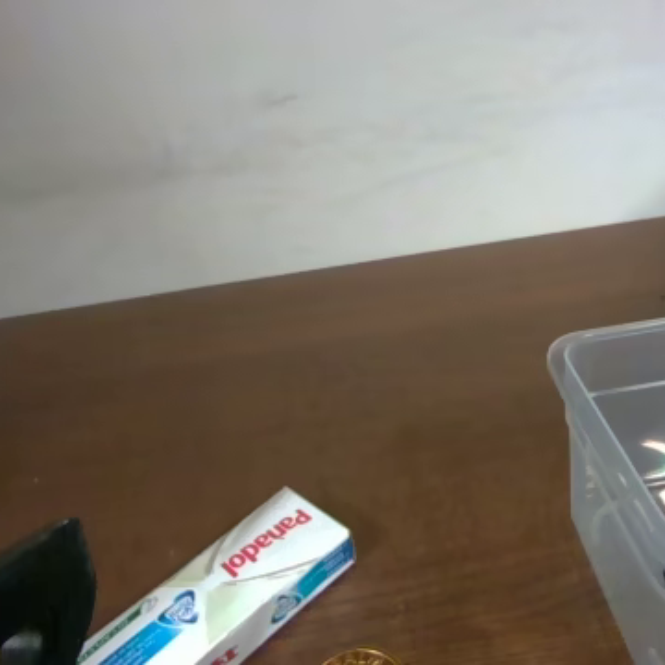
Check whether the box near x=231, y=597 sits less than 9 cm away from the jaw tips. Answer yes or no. No
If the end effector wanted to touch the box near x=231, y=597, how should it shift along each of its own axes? Left 6.7 cm, then down 14.1 cm, then forward 10.9 cm
